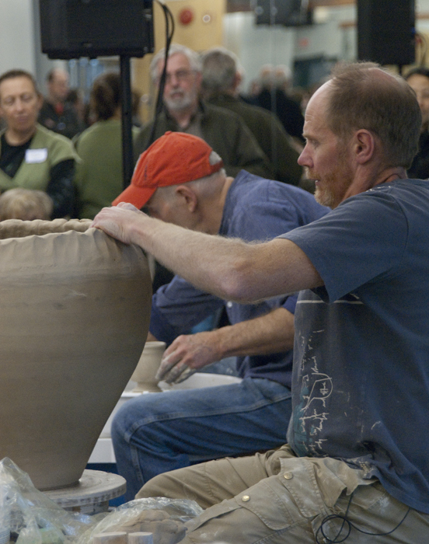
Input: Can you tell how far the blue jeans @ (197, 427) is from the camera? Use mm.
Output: approx. 3075 mm
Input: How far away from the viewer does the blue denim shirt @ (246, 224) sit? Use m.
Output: approx. 3.106 m
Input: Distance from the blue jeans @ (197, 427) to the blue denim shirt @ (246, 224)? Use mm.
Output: approx. 546 mm
